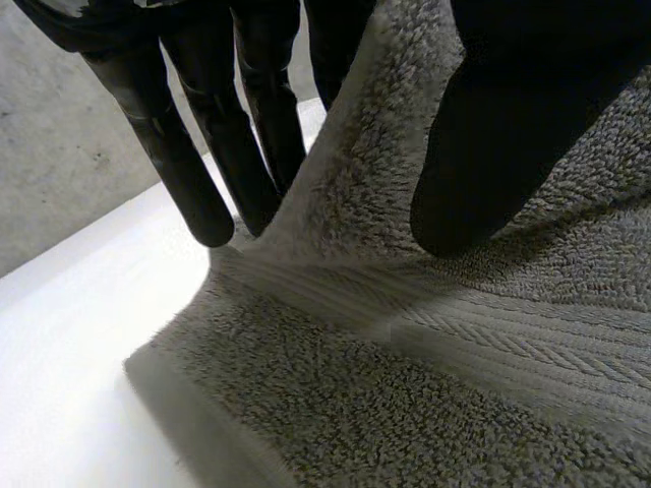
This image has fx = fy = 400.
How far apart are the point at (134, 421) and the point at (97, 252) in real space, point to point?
distance from the point at (134, 421) to the point at (97, 252) is roughly 30.3 centimetres
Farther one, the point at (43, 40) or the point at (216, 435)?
From the camera's viewpoint, the farther of the point at (43, 40) and the point at (216, 435) is the point at (43, 40).
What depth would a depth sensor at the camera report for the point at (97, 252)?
Relative to the camera, the point at (97, 252) sits at a depth of 41.0 centimetres.
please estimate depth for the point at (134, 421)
The depth of the point at (134, 421) is 16.1 centimetres.
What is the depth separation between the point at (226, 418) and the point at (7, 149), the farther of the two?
Subtracting the depth of the point at (226, 418) from that of the point at (7, 149) gives 36.1 centimetres.
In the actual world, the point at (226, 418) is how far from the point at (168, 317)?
The point at (168, 317) lies at a distance from the point at (226, 418) of about 10.2 centimetres.
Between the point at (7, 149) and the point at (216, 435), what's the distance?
The vector from the point at (7, 149) to the point at (216, 435) has a length of 55.2 centimetres.
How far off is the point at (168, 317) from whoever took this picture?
The distance from the camera to the point at (168, 317) is 22.7 centimetres.
